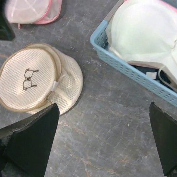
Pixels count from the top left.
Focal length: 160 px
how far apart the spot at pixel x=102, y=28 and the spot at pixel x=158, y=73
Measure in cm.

About 15.7 cm.

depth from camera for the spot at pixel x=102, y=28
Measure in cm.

About 35.0 cm.

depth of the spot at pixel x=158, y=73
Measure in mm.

About 336 mm.

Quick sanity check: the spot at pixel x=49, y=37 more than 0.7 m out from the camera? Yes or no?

No.

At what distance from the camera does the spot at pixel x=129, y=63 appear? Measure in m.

About 0.354 m.

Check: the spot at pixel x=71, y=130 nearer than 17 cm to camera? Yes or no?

No.

